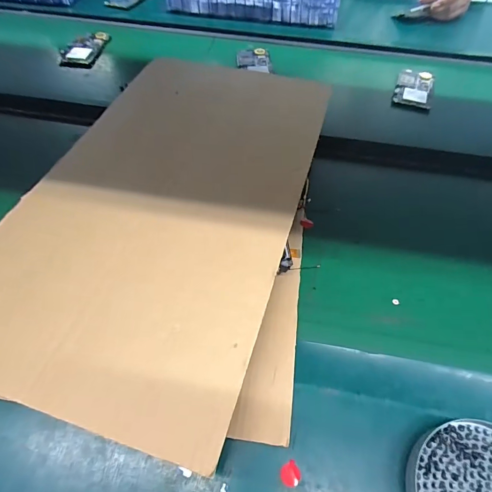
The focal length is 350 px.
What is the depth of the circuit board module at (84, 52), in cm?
67.0
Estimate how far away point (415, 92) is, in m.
0.627
